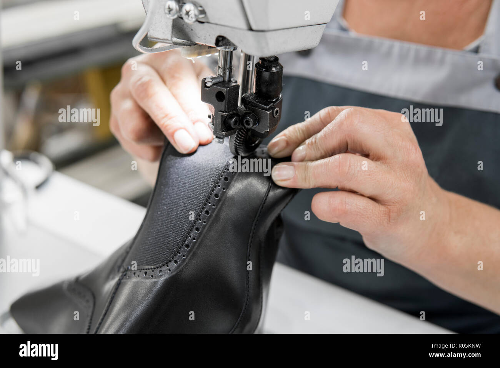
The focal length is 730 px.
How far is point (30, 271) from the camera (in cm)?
58.4
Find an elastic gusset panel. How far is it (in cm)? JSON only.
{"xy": [176, 202], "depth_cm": 48.3}
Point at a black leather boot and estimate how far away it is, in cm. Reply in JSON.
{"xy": [178, 257], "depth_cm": 47.0}
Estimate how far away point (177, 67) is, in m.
0.56
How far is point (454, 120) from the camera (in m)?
0.60
